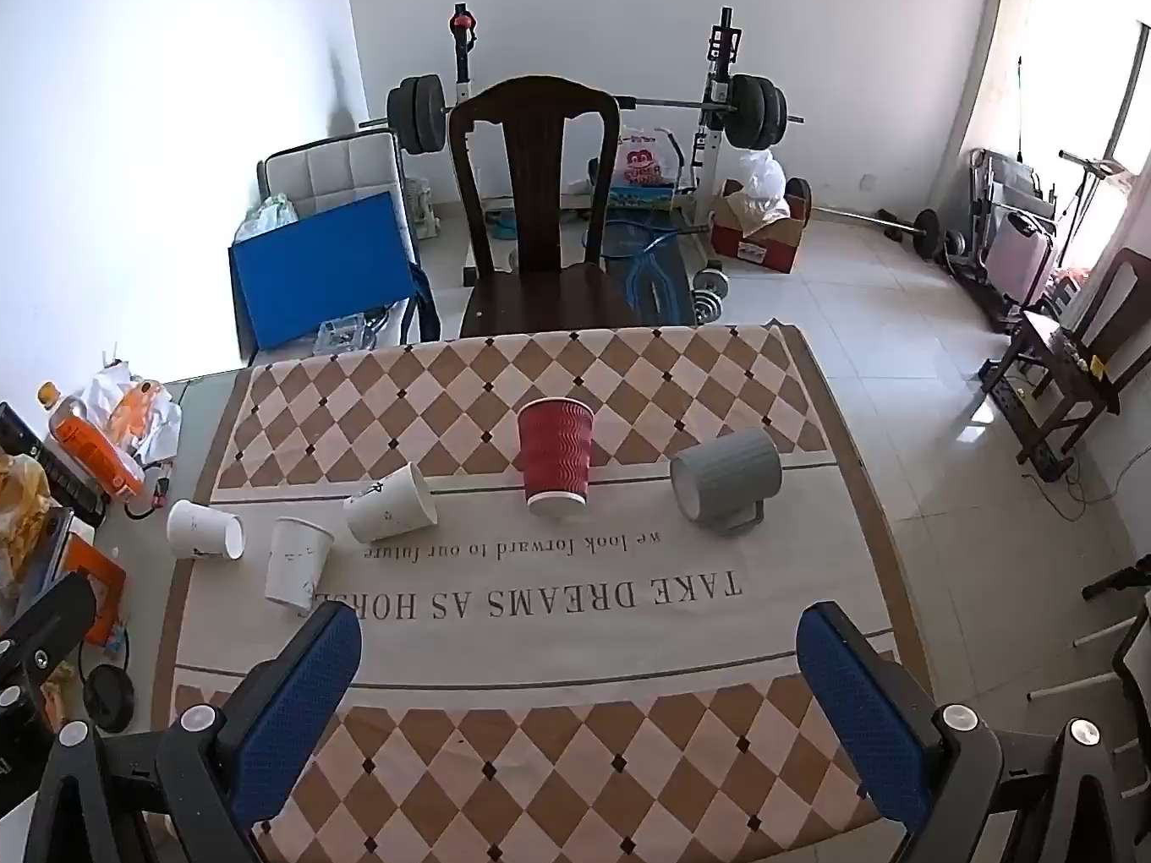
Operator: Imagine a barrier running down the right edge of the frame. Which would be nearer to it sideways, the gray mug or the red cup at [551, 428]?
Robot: the gray mug
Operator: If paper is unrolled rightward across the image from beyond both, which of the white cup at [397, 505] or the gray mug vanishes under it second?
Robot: the gray mug
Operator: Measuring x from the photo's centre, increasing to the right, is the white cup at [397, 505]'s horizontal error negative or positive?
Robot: negative
